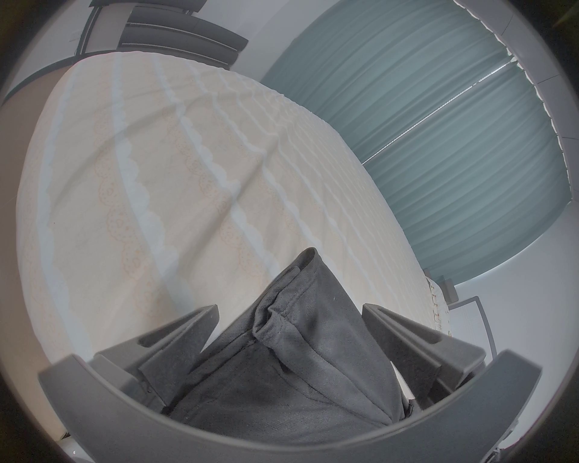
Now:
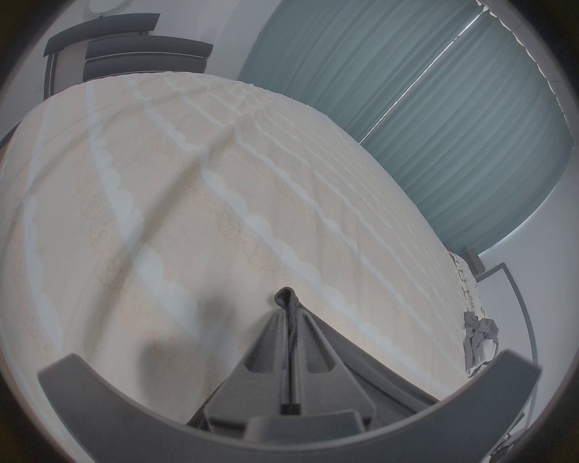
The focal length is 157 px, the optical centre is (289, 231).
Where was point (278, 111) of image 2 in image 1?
[301, 126]
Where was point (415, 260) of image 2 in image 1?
[389, 267]
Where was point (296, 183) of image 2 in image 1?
[313, 188]
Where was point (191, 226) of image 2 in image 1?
[258, 198]
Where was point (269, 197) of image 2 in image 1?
[298, 194]
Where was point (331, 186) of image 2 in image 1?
[335, 196]
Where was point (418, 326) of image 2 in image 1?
hidden
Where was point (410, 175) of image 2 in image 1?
[403, 201]
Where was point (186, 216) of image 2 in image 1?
[255, 192]
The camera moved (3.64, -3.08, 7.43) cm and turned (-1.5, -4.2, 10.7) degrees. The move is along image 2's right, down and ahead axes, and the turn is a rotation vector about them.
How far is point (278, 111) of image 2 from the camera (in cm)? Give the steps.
Same point in image 1: (301, 126)
Lens distortion: too large to triangulate
Depth by eye: about 34.7 cm
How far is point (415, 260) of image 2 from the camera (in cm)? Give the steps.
Same point in image 1: (389, 267)
Lens distortion: too large to triangulate
Depth by eye: about 28.5 cm
